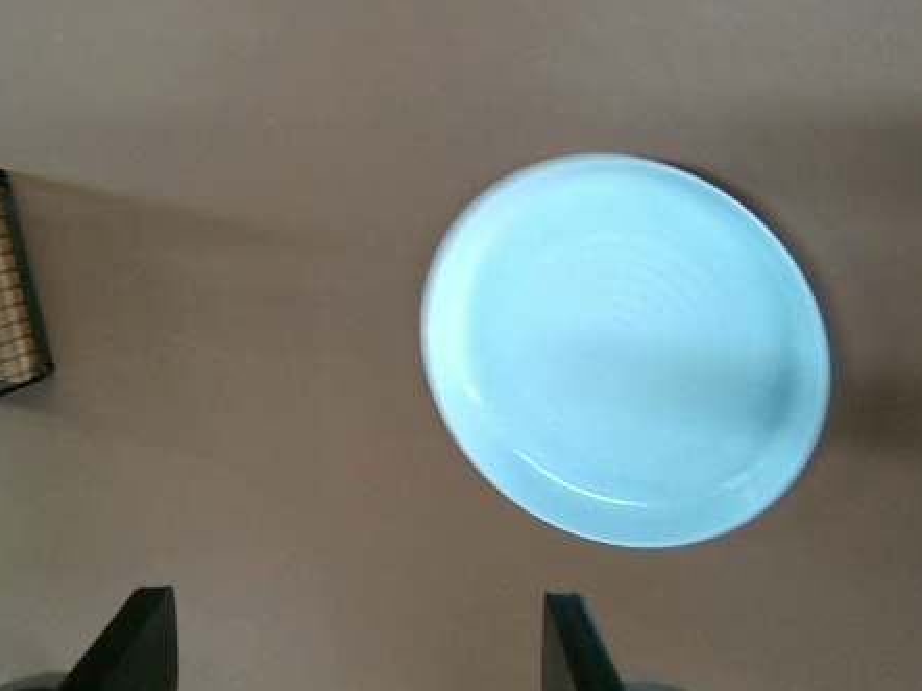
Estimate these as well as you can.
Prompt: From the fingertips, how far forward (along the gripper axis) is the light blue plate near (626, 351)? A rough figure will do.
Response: 8 in

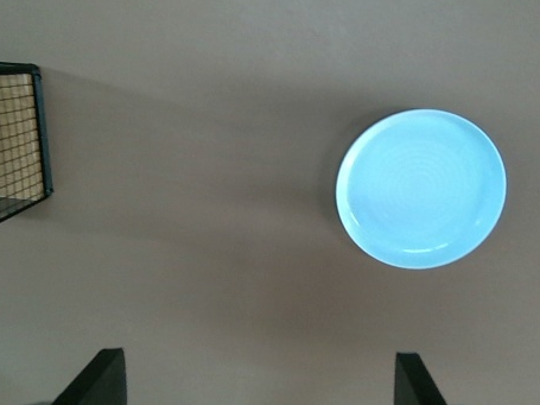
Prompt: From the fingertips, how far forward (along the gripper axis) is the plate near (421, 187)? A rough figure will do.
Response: 14 in

